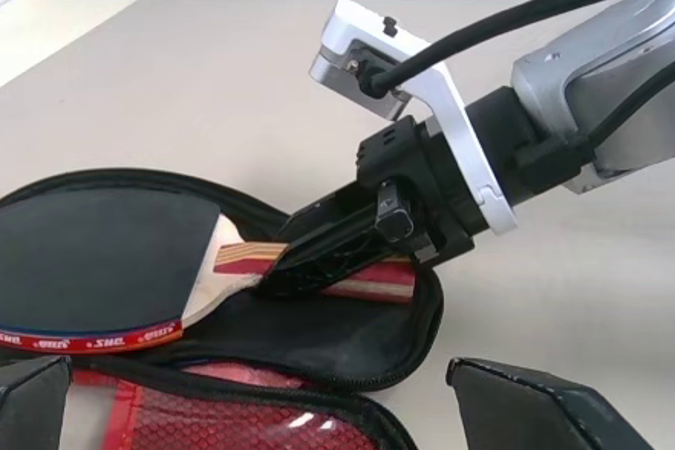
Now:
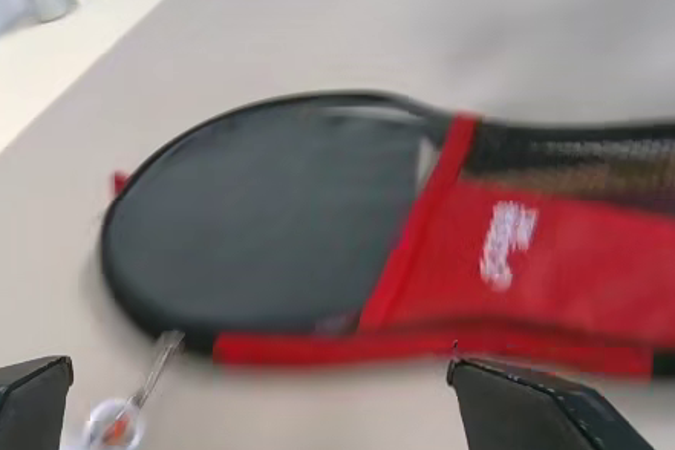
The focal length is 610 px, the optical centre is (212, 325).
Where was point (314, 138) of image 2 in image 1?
[144, 196]
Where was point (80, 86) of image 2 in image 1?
out of view
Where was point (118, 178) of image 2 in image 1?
out of view
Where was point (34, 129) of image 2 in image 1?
out of view
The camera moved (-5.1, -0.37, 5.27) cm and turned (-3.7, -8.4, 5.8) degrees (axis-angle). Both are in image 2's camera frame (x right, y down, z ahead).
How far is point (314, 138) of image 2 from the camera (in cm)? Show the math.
Match in image 1: (144, 196)
Lens distortion: small
Without the rotation = (144, 196) rotated by (3.7, 8.4, -5.8) degrees = (218, 158)
Disparity in x = 218 − 314 = -96 px
Pixels from centre = 218 − 212 = 6 px
Depth = (focal length × move right − pixels from centre × move ahead) ÷ disparity = (610 × (-5.1) − 6 × 5.27) ÷ (-96) = (-3111 − 31.62) ÷ (-96) = -3142.62 ÷ (-96) = 32.7 cm
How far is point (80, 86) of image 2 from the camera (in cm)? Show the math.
Match in image 1: out of view, so can't triangulate
Estimated depth ≈ 49.4 cm
